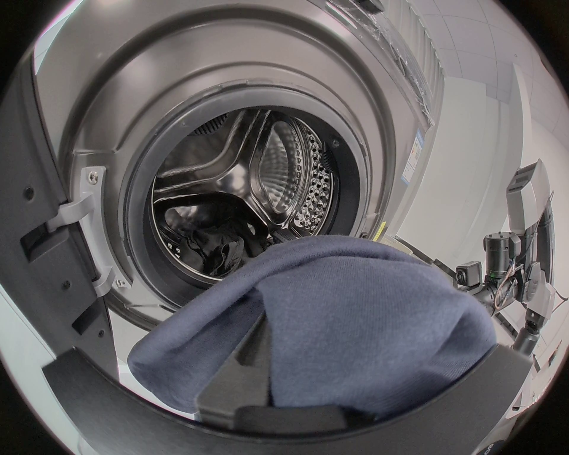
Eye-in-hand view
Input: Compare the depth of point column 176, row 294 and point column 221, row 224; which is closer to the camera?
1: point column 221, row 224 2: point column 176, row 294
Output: 2
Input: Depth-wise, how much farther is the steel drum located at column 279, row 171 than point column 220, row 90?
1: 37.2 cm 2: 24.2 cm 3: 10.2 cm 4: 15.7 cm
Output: 1
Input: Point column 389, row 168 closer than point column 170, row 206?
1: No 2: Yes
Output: 2
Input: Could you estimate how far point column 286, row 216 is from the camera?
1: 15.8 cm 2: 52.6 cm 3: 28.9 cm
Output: 2
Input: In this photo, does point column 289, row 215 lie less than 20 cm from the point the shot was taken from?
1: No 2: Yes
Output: 1
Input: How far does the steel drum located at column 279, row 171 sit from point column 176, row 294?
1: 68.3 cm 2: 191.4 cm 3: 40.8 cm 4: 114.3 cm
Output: 3
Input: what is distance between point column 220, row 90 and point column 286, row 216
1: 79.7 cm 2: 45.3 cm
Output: 2
